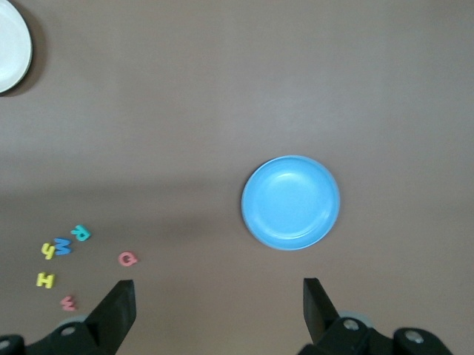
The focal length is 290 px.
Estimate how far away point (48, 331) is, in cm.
66.0
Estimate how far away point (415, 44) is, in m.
0.567
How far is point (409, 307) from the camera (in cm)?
63.5
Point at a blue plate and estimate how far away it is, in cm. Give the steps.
Pixel: (290, 196)
Opposite edges: (241, 202), (339, 202)
Size in the image = 339 − 241 = 98 px
Actual size ≈ 20.0 cm
Depth = focal length × actual size ÷ size in the image = 290 × 20.0 ÷ 98 = 59.2 cm
